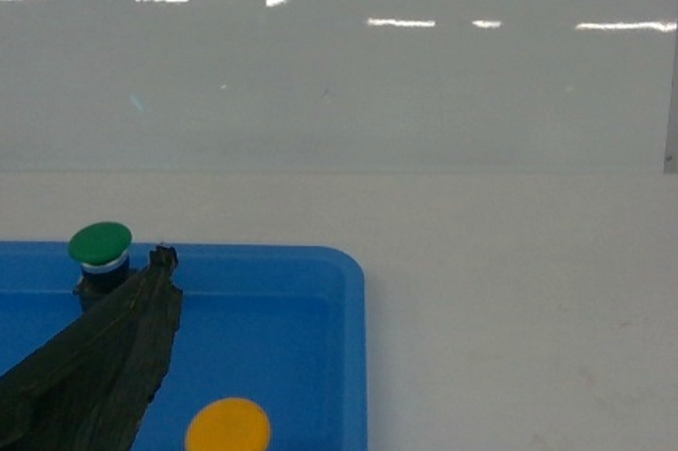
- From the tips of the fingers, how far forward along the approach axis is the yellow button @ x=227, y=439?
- 10.4 cm.
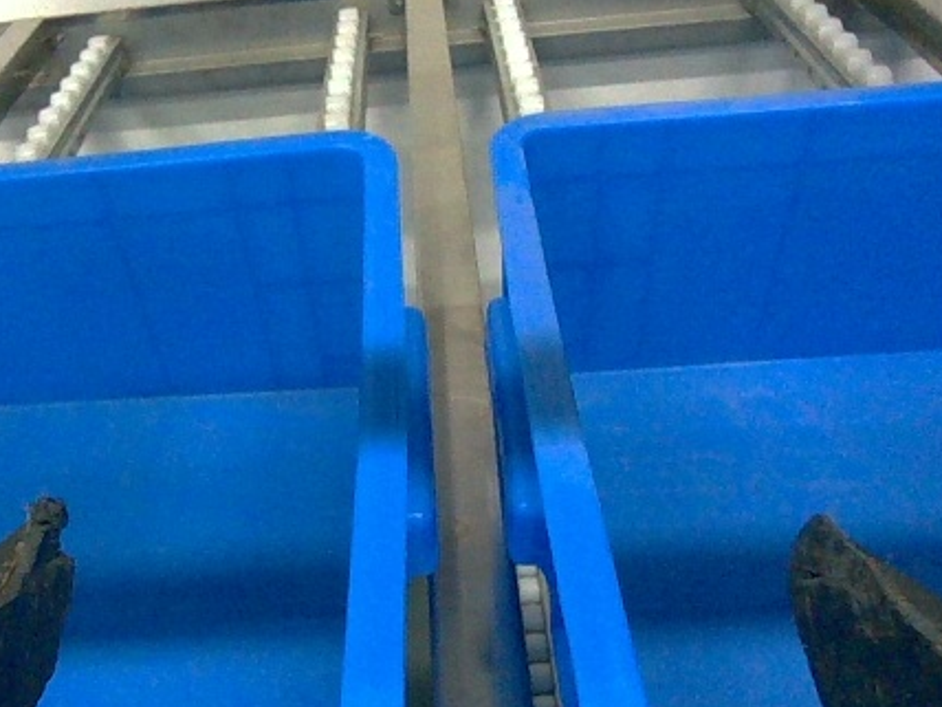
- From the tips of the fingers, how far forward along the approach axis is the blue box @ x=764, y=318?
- 34.3 cm.
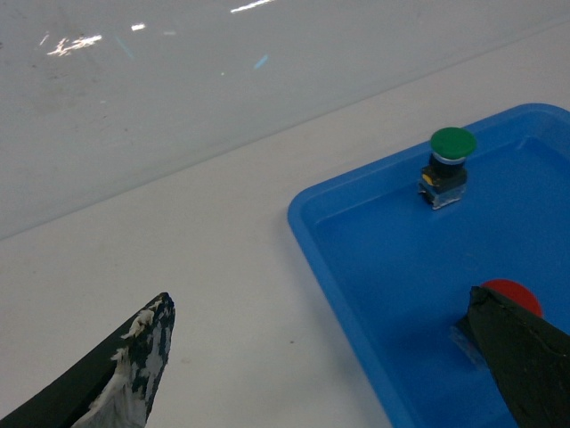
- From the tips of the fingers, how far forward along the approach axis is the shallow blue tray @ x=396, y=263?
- 19.4 cm.
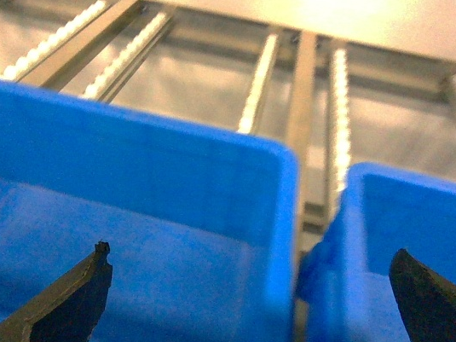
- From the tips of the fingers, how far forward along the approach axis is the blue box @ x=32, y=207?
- 28.0 cm.
